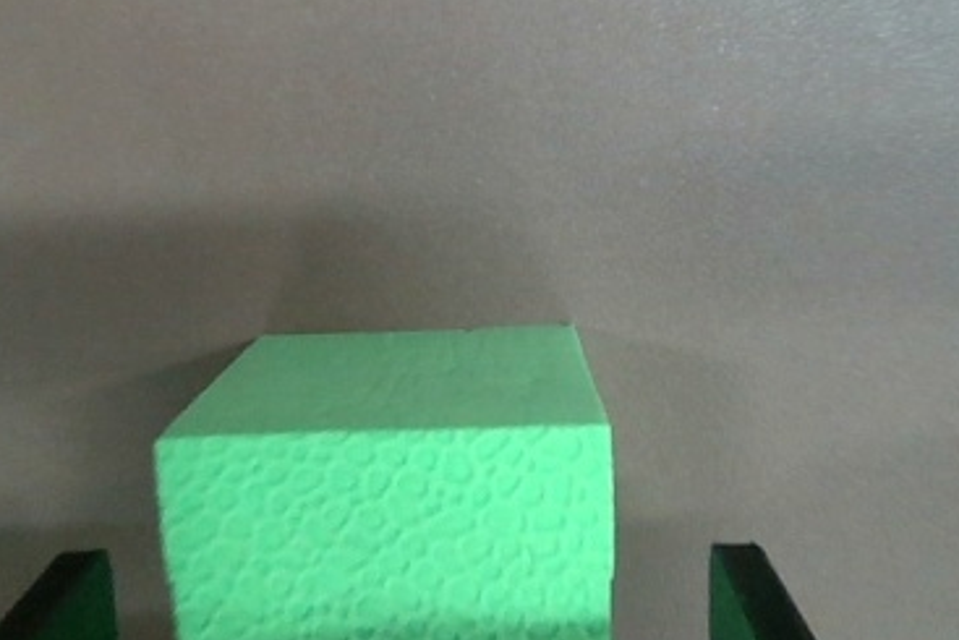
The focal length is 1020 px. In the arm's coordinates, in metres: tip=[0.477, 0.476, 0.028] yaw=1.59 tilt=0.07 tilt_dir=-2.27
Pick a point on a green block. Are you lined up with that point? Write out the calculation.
Green block: at (390, 573)
Where the gripper would land: (412, 565)
Error right in the picture ≈ 0.000 m
Error up in the picture ≈ 0.012 m
Picture right, in the arm's axes = (cos(yaw), sin(yaw)) = (cos(1.59), sin(1.59)) = (-0.019, 1.000)
Picture up, in the arm's axes = (-sin(yaw), cos(yaw)) = (-1.000, -0.019)
Move = error right × picture right + error up × picture up = 0.000 × (-0.019, 1.000) + 0.012 × (-1.000, -0.019) = (-0.012, 0.000) m
New position = tip + move = (0.477, 0.476) + (-0.012, 0.000) = (0.465, 0.476) m
Length of the move = √((-0.012)² + 0.000²) = 0.012 m
Lined up (within 0.02 m)? 0.012 < 0.02, so yes
